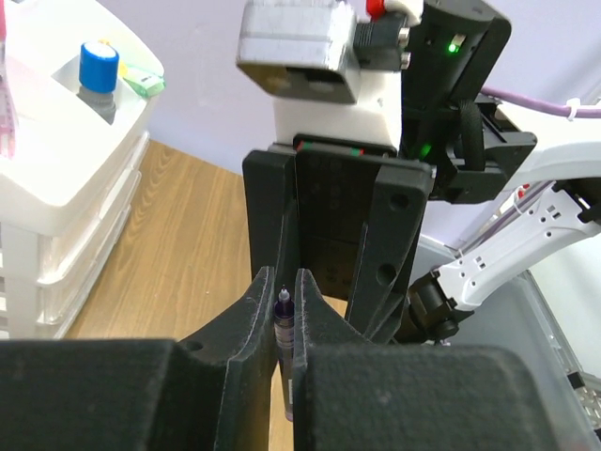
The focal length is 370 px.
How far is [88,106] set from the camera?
29.0 centimetres

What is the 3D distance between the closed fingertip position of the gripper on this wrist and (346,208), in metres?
0.049

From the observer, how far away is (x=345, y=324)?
0.088 m

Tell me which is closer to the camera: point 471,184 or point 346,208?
point 346,208

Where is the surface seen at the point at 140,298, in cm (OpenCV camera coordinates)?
(-20.4, 8.5, 45.9)

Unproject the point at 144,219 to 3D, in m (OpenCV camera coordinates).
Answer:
(-0.233, -0.016, 0.538)

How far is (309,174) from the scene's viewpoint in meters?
0.171

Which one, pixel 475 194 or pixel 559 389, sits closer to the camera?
pixel 475 194

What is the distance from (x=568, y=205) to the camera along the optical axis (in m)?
0.414

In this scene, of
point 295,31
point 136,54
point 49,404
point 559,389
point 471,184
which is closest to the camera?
point 49,404

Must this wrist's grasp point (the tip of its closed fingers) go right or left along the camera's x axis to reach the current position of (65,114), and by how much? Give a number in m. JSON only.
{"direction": "left", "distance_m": 0.183}

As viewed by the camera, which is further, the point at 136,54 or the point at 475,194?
the point at 136,54

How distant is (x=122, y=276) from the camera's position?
1.527 ft

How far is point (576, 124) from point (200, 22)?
526mm

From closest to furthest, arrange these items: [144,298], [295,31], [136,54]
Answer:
[295,31]
[136,54]
[144,298]

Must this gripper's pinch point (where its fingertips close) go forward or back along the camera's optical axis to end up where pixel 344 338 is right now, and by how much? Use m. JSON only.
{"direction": "back", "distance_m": 0.069}

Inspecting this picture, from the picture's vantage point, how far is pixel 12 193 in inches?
8.75

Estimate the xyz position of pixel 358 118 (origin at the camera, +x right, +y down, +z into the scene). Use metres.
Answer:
(0.024, -0.047, 0.157)

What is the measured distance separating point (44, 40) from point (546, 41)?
0.713 metres

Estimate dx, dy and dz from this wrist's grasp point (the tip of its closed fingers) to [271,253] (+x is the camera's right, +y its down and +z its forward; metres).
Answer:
(-0.008, -0.008, 0.025)

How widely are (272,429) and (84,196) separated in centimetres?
25.0

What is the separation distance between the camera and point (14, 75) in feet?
0.883

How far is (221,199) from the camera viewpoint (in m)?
0.643

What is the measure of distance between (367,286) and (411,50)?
12.2cm

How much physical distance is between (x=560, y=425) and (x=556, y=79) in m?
0.635

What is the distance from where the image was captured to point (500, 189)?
0.257m

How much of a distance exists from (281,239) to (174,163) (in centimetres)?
53.5
